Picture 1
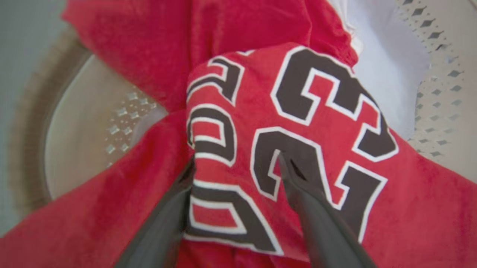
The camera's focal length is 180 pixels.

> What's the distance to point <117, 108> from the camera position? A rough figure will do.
I'd say 14 centimeters.
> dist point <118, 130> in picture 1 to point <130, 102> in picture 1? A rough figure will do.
2 centimeters
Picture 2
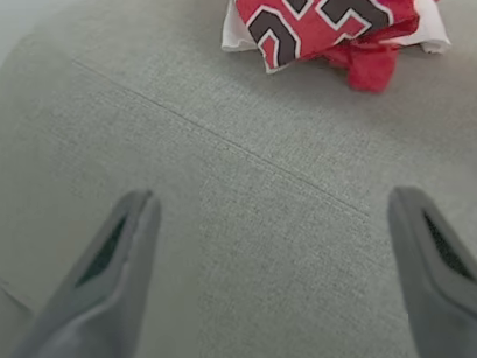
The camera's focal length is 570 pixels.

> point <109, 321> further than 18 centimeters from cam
no
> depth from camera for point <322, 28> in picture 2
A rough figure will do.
The camera is 34 centimeters from point <322, 28> in picture 2.
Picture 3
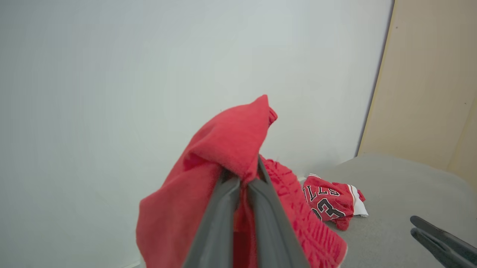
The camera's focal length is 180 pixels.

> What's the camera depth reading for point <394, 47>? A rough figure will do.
Around 110 centimeters.
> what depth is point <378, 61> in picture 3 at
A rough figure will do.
Maybe 137 centimeters.
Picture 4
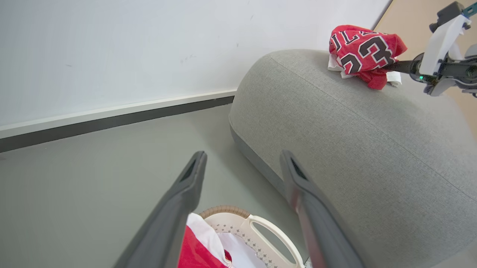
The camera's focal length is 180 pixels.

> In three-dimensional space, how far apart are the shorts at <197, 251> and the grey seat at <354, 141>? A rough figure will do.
Roughly 32 centimeters in a straight line.
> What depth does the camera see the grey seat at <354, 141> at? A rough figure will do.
The depth is 32 centimeters.
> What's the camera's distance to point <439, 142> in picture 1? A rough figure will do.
14 centimeters, roughly.
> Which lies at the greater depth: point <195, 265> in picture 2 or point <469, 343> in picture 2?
Point <195, 265> in picture 2 lies farther out.
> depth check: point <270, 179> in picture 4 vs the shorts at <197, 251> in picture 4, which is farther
Point <270, 179> in picture 4 is deeper.
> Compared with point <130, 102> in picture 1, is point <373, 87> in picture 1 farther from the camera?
yes
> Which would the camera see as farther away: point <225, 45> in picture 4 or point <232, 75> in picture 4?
Point <232, 75> in picture 4 lies farther out.
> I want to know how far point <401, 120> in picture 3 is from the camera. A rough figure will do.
It's about 113 centimeters away.
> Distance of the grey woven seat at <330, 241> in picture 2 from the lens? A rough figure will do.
Depth: 33 centimeters.
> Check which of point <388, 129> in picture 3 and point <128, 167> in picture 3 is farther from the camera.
It's point <388, 129> in picture 3.
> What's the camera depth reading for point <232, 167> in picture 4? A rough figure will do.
Estimated at 57 centimeters.
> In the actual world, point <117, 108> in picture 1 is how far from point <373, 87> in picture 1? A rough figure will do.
About 23 centimeters, straight-line.
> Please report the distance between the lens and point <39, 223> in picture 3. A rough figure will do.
44 centimeters or so.
